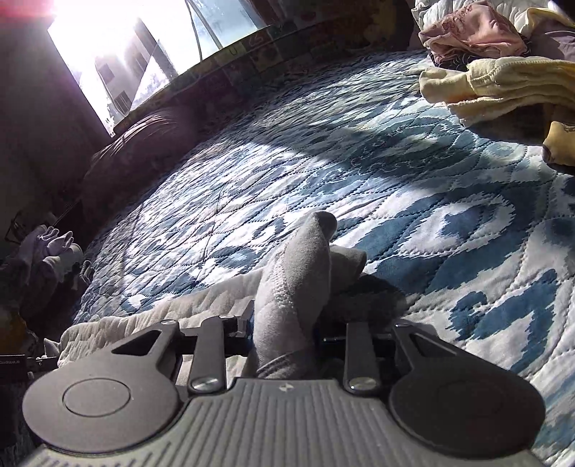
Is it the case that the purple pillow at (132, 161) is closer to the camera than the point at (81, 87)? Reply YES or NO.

YES

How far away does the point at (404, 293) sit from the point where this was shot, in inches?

around 5.5 in

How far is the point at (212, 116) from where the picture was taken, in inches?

around 59.1 in

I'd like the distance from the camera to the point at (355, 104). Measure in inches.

around 18.5 in

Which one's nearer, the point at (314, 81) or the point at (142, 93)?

the point at (314, 81)

